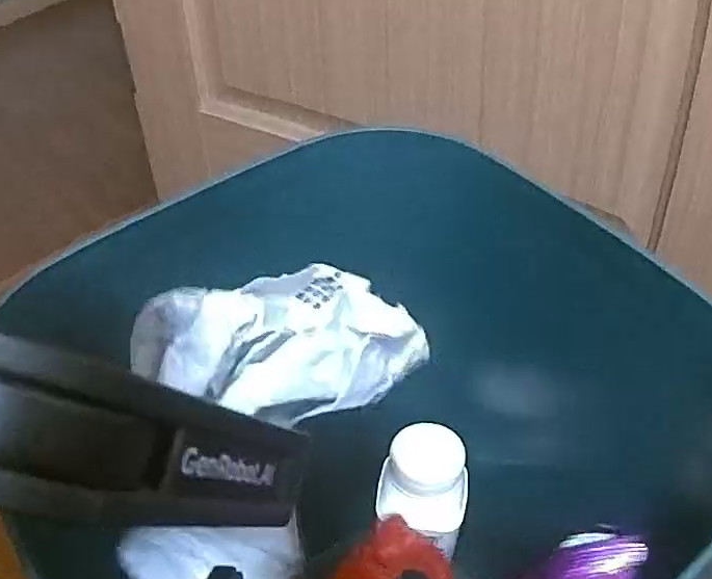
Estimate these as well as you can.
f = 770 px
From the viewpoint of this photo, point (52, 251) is 107 cm away.
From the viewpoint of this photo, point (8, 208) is 117 cm away.
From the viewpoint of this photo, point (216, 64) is 85 cm away.
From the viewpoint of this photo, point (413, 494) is 39 cm away.
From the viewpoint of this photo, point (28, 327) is 27 cm away.
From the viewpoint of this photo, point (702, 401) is 26 cm away.
